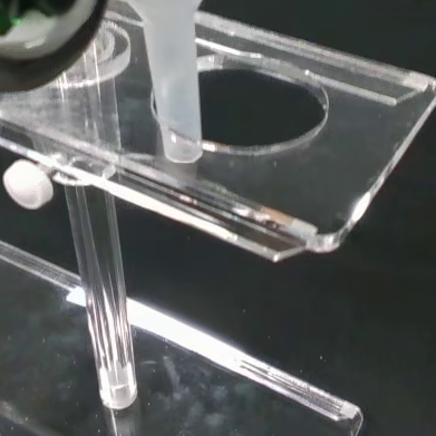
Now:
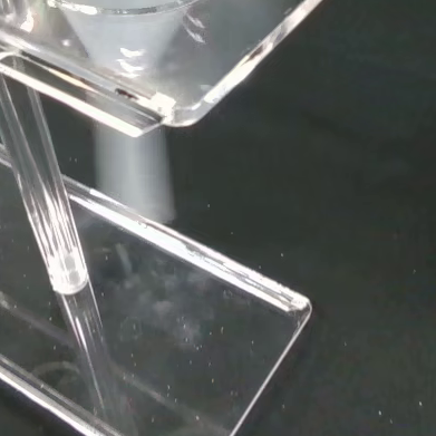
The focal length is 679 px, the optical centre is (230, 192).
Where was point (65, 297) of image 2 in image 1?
[113, 411]
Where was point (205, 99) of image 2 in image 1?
[347, 227]
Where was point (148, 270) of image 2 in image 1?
[196, 382]
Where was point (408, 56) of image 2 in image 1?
[421, 166]
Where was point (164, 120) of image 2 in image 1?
[307, 245]
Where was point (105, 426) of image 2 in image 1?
out of view
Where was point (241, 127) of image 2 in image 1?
hidden
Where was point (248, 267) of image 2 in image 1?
[294, 376]
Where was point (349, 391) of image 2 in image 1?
out of view
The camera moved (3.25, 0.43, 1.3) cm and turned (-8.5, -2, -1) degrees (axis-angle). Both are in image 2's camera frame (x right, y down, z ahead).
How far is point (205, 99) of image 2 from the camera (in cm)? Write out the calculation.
In image 1: (347, 227)
Lens distortion: small
Corrected for the turn = (347, 227) rotated by (8.5, 2, 1) degrees = (372, 128)
Disparity in x = 372 - 205 = 167 px
Pixels from centre = 372 - 230 = 142 px
Depth = (focal length × move right - pixels from centre × move ahead) / disparity = (679 × 3.25 - 142 × 1.3) / 167 = (2206.75 - 184.6) / 167 = 2022.15 / 167 = 12.1 cm
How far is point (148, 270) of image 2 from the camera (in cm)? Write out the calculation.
In image 1: (196, 382)
Lens distortion: small
Corrected for the turn = (196, 382) rotated by (8.5, 2, 1) degrees = (218, 276)
Disparity in x = 218 - 148 = 70 px
Pixels from centre = 218 - 230 = -12 px
Depth = (focal length × move right - pixels from centre × move ahead) / disparity = (679 × 3.25 - (-12) × 1.3) / 70 = (2206.75 - (-15.6)) / 70 = 2222.35 / 70 = 31.7 cm
